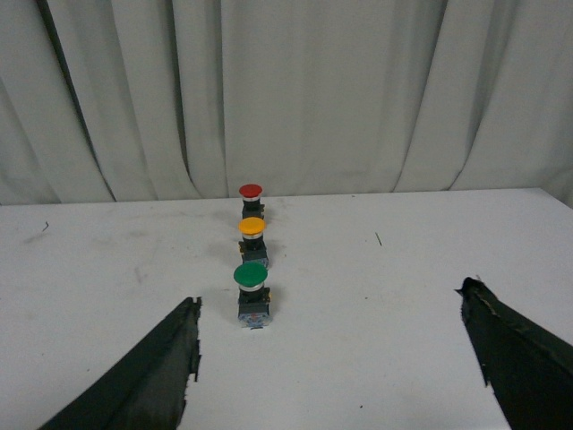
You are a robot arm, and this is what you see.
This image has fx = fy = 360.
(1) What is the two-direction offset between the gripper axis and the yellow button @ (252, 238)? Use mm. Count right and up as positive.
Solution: (-55, -195)
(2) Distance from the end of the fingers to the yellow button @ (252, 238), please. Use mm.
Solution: 387
